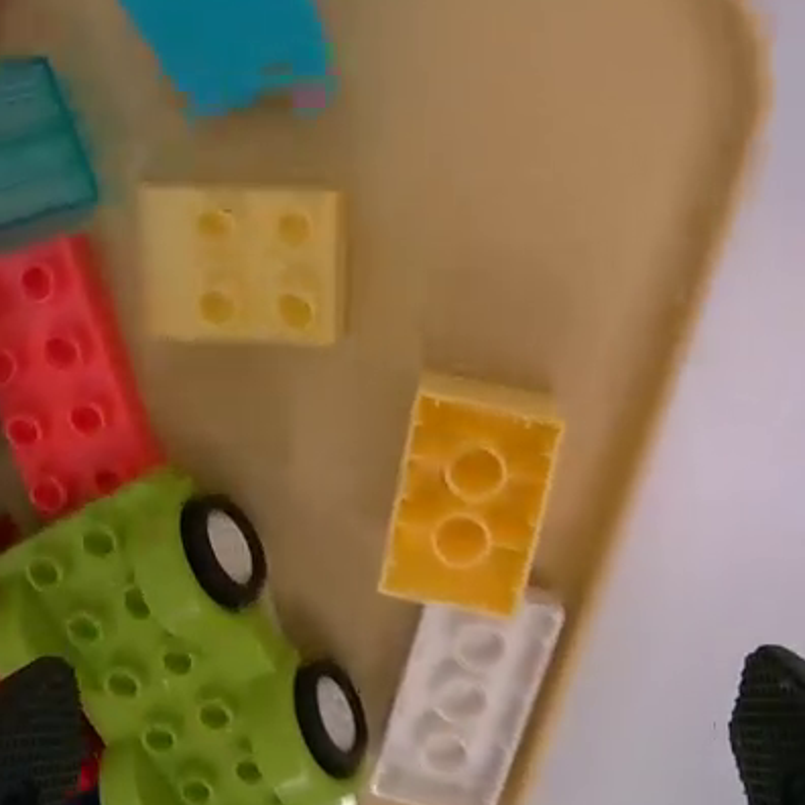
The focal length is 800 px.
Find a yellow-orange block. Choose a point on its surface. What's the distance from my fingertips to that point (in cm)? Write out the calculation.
Where the fingertips would meet: at (411, 696), depth ≈ 9.5 cm
Yellow-orange block: at (472, 490), depth ≈ 17.1 cm
Ahead = object depth - fingertip depth = 17.1 - 9.5 = 7.6 cm
Right of the fingertips ≈ 1.3 cm
Down from the fingertips ≈ -1.7 cm
Distance = sqrt(ahead^2 + right^2 + down^2) = sqrt(7.6^2 + 1.3^2 + (-1.7)^2) = 7.9 cm
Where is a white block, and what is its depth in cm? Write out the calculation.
Position in the image: (470, 708)
Edges: (403, 677), (530, 716)
Apparent size = sqrt((530 - 403)^2 + (716 - 677)^2) = 133 px
Physical size ≈ 3.3 cm
Distance = focal length * physical size / apparent size = 800 * 3.3 / 133 = 19.8 cm
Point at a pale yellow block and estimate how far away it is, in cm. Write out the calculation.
Position in the image: (240, 267)
Edges: (145, 265), (344, 265)
Apparent size = 344 - 145 = 199 px
Physical size ≈ 4.3 cm
Distance = focal length * physical size / apparent size = 800 * 4.3 / 199 = 17.3 cm
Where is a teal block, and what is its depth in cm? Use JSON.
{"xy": [1, 145], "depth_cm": 16.5}
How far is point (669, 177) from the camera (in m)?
0.17
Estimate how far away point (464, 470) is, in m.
0.17
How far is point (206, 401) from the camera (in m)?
0.19
